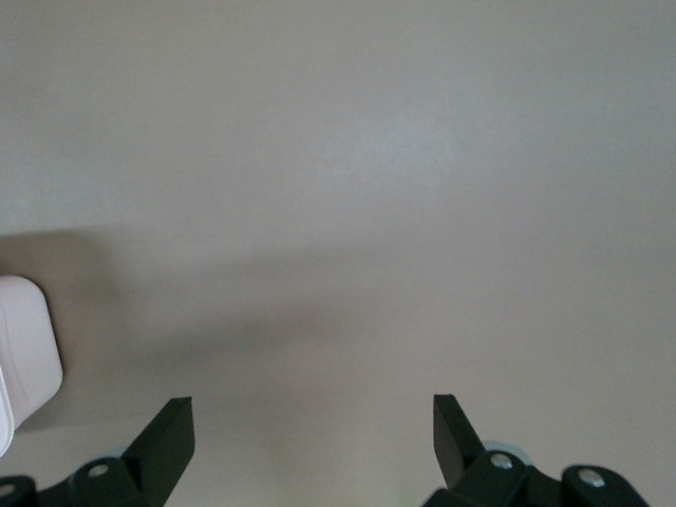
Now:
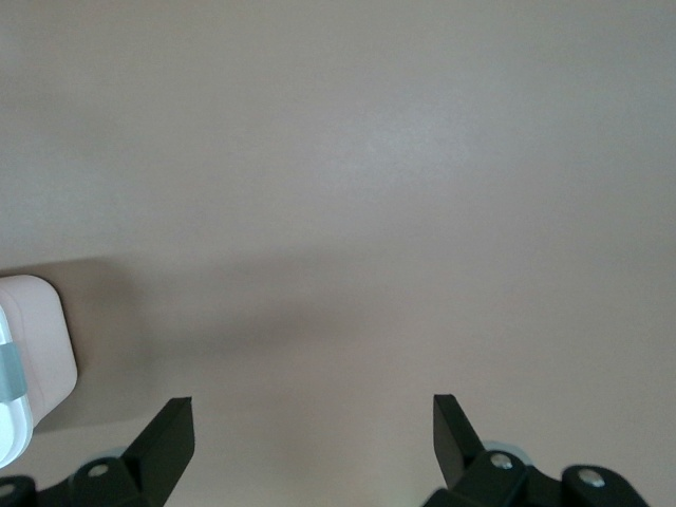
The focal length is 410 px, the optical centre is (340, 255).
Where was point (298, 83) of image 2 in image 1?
[285, 87]
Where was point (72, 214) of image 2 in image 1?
[58, 215]
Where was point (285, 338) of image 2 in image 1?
[271, 340]
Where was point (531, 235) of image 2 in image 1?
[516, 240]
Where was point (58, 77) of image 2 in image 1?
[45, 77]
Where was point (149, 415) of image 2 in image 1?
[134, 415]
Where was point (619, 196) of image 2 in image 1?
[603, 204]
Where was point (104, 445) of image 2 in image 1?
[90, 445]
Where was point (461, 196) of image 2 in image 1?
[446, 202]
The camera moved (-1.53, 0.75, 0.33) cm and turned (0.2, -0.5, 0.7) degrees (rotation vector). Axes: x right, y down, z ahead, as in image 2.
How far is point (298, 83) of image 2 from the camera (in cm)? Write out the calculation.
Same point in image 1: (285, 87)
Lens distortion: small
With the camera's turn undone = (285, 87) rotated by (-0.2, 0.5, -0.7) degrees = (287, 90)
Parallax in x = 287 - 298 = -11 px
Pixels from centre = 287 - 340 = -53 px
Depth = (focal length * move right - pixels from centre * move ahead) / parallax = (410 * (-1.53) - (-53) * 0.33) / (-11) = (-627.3 - (-17.49)) / (-11) = -609.81 / (-11) = 55.4 cm
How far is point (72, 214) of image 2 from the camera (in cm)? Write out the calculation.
Same point in image 1: (58, 215)
Lens distortion: small
With the camera's turn undone = (58, 215) rotated by (-0.2, 0.5, -0.7) degrees = (63, 220)
Parallax in x = 63 - 72 = -9 px, too small to triangulate
Estimated depth: about 58.3 cm
